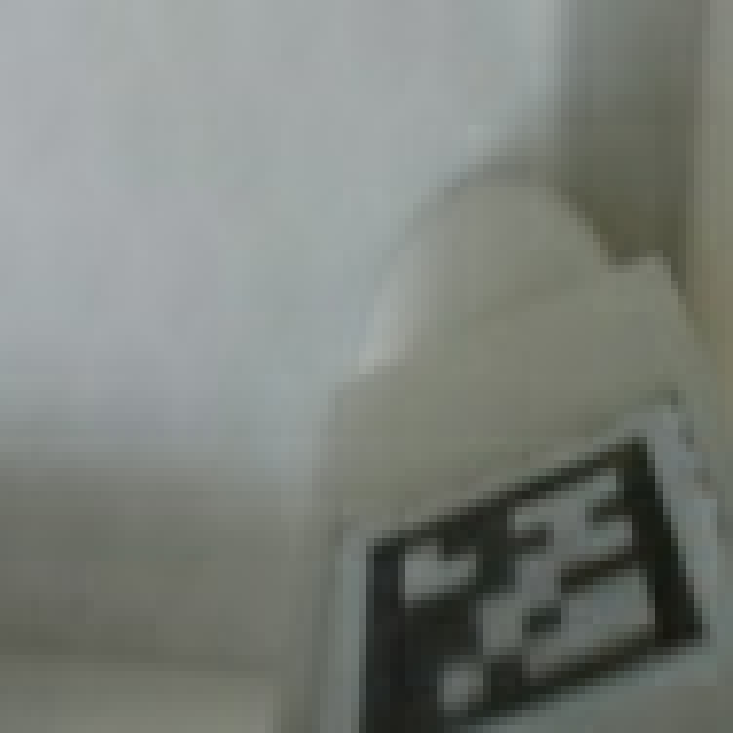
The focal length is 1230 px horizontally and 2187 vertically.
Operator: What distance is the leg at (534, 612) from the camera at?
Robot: Around 75 millimeters
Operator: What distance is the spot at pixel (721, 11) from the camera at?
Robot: Around 125 millimeters
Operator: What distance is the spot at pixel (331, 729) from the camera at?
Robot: Around 74 millimeters
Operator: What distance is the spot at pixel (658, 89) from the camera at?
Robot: Around 132 millimeters
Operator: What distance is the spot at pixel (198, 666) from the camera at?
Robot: Around 144 millimeters
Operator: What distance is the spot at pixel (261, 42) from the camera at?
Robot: Around 132 millimeters
